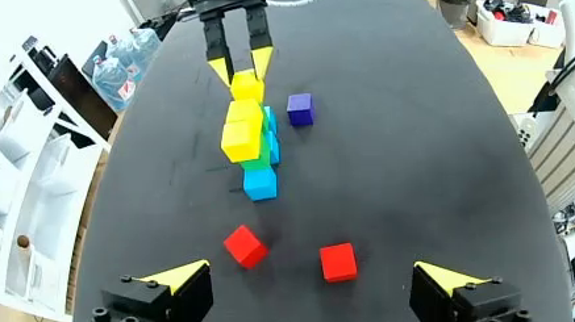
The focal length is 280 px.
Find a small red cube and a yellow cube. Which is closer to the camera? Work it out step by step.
Small red cube: pixel (337, 258), depth ≈ 24.5 cm
Yellow cube: pixel (246, 87), depth ≈ 29.6 cm
Comparison: 24.5 < 29.6
Closer to the camera: small red cube
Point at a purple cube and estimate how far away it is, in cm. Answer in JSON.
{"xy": [301, 112], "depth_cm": 35.3}
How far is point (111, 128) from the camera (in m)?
1.711
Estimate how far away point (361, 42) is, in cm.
45.7
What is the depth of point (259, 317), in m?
0.252
